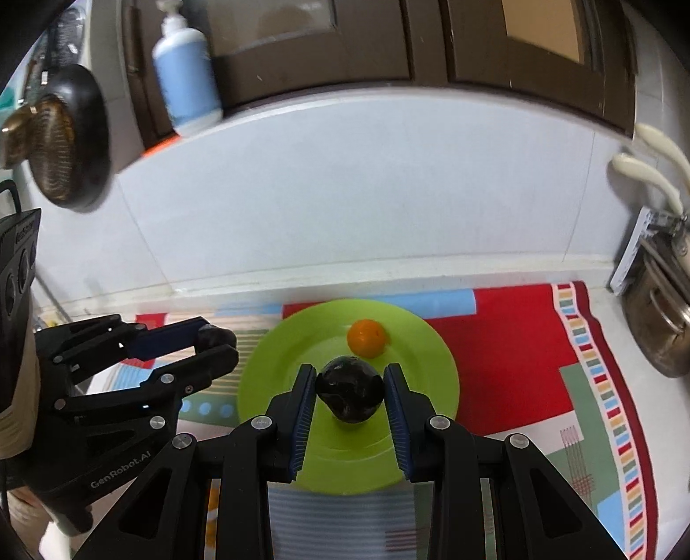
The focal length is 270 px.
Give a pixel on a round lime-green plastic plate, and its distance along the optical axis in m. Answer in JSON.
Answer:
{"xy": [279, 348], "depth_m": 0.291}

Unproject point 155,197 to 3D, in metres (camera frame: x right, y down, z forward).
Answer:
(-0.231, -0.105, 0.261)

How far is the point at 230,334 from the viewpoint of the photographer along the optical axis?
15.5 cm

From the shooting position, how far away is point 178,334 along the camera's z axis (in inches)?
5.62

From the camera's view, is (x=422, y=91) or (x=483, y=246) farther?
(x=483, y=246)

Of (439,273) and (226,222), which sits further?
(439,273)

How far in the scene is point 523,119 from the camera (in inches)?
7.66

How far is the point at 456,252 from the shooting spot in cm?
30.7

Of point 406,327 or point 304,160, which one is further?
point 406,327

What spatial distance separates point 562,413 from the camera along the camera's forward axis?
0.187 metres

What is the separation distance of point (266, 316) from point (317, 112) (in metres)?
0.246

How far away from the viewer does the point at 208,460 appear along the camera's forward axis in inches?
2.29

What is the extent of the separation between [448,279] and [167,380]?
11.85 inches

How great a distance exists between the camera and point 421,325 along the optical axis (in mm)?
284

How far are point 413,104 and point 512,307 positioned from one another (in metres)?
0.261

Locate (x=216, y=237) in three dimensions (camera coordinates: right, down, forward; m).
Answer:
(-0.156, -0.054, 0.302)

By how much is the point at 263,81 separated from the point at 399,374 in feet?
1.060

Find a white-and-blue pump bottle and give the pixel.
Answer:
(184, 78)

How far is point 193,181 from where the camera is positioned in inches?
9.96
